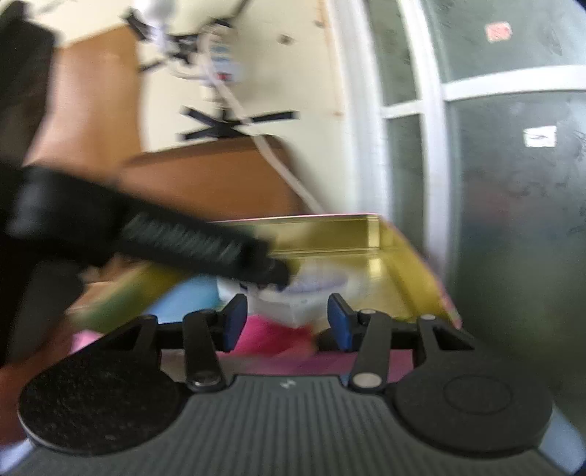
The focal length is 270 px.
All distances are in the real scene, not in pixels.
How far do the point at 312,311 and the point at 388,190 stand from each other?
446 millimetres

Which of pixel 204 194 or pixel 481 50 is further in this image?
pixel 204 194

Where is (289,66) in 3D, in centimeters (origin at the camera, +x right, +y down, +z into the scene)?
(0.8, -34.8, 48.9)

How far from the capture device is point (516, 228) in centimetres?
21.8

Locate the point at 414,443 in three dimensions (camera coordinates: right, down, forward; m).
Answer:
(0.024, 0.038, 0.035)

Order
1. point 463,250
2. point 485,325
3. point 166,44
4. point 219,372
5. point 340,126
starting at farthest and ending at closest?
1. point 340,126
2. point 166,44
3. point 463,250
4. point 485,325
5. point 219,372

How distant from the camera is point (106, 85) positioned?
40.0 cm

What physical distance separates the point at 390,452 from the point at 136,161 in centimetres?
54.1

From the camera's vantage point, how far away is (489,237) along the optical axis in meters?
0.262

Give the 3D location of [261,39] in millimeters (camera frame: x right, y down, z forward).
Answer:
(-50, -406, 460)

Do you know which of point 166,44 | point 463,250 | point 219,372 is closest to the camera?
point 219,372

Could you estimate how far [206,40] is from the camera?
384mm

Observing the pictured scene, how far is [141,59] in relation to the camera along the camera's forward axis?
0.409 m

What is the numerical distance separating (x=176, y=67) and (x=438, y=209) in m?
0.527

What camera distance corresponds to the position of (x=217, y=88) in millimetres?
429

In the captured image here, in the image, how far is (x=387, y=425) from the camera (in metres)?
0.041

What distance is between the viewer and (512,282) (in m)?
0.228

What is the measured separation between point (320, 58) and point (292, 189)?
300 mm

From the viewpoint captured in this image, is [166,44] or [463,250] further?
[166,44]

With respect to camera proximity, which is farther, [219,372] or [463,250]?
[463,250]

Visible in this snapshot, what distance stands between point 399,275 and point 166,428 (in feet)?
1.031

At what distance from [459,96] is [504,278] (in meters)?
0.223

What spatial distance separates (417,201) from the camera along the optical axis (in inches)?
17.19
